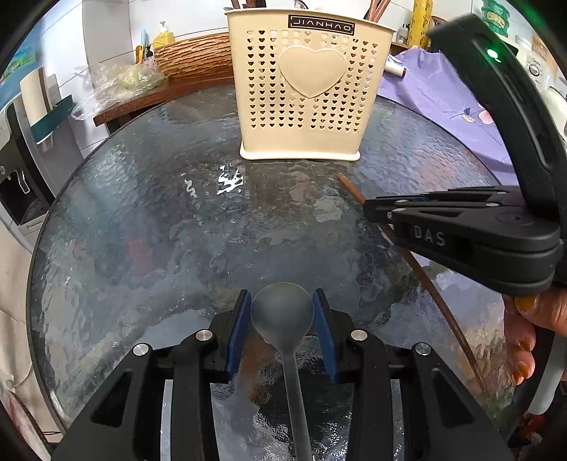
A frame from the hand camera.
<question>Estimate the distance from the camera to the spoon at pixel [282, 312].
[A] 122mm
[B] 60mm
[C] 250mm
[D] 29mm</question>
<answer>[A]</answer>
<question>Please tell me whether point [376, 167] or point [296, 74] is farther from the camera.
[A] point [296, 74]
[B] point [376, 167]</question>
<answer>[B]</answer>
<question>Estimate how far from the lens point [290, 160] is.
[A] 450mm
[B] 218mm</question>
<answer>[B]</answer>
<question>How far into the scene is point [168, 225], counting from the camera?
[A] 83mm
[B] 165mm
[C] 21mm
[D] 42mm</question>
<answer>[B]</answer>
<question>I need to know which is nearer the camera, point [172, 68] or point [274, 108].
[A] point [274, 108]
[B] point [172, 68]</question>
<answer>[A]</answer>
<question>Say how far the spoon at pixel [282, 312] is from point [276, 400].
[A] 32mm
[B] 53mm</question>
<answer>[B]</answer>
